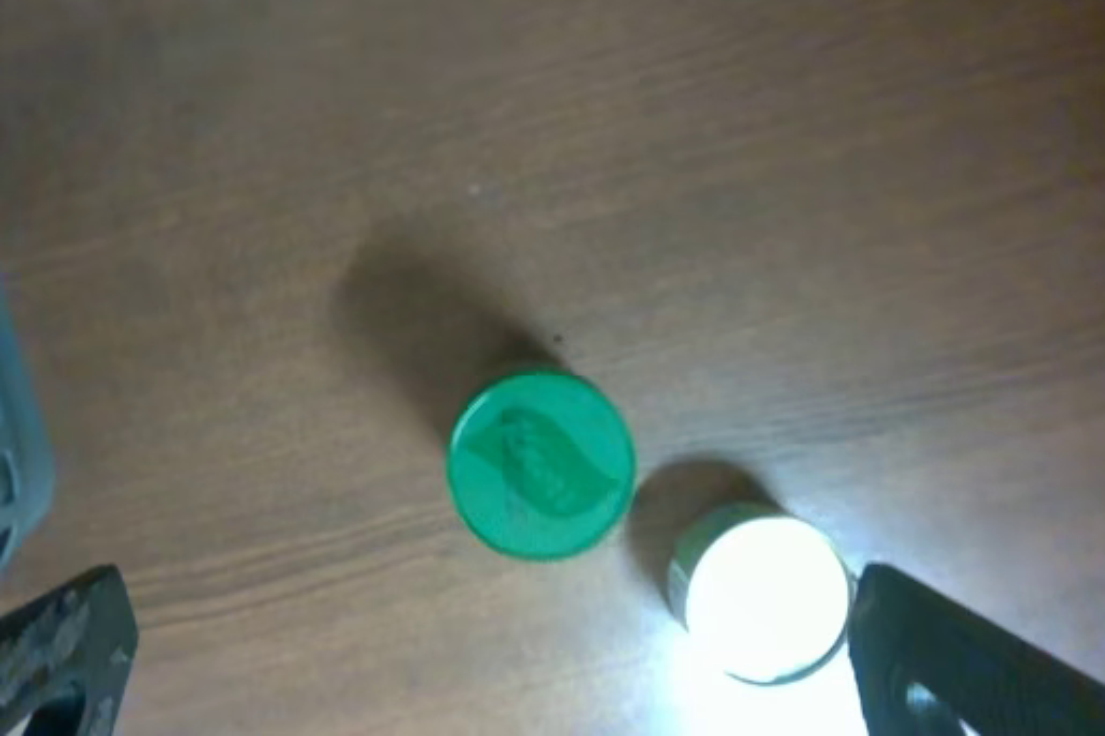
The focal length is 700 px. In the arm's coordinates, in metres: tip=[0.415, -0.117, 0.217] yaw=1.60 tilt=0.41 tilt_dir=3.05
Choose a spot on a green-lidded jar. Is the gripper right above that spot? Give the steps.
Green-lidded jar: pixel (541, 449)
Where the gripper would land: (476, 439)
Error right in the image ≈ 0.023 m
Error up in the image ≈ -0.004 m
Image right, in the arm's axes = (cos(yaw), sin(yaw)) = (cos(1.60), sin(1.60)) = (-0.029, 1.000)
Image up, in the arm's axes = (-sin(yaw), cos(yaw)) = (-1.000, -0.029)
Move = error right × image right + error up × image up = 0.023 × (-0.029, 1.000) + (-0.004) × (-1.000, -0.029) = (0.003, 0.023) m
Goal = tip + move = (0.415, -0.117) + (0.003, 0.023) = (0.418, -0.094) m
Distance to move = √(0.003² + 0.023²) = 0.023 m
Lined up (within 0.02 m)? 0.023 ≥ 0.02, so no
